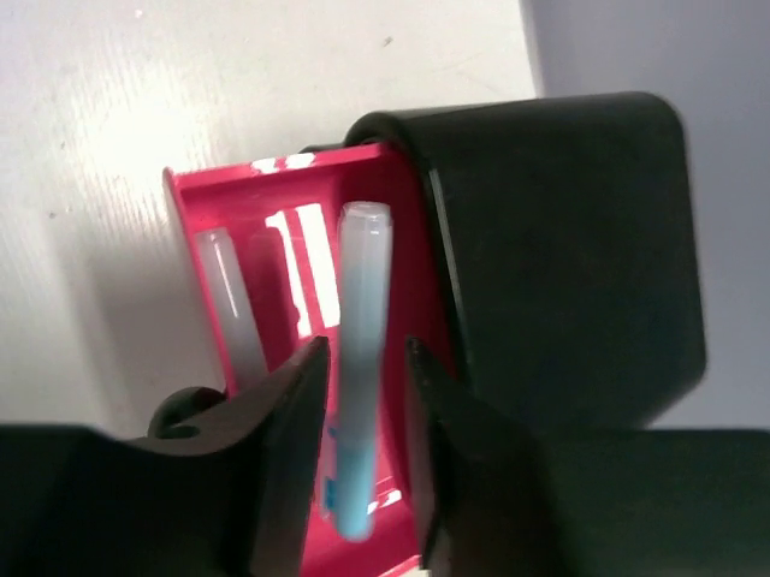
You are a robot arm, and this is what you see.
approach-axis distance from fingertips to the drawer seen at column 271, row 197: 65 mm.
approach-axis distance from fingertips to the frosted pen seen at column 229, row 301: 12 mm.
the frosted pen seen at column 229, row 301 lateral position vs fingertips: Left by 44 mm.
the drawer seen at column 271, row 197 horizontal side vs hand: Left.
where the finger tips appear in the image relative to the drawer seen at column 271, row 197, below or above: Below.
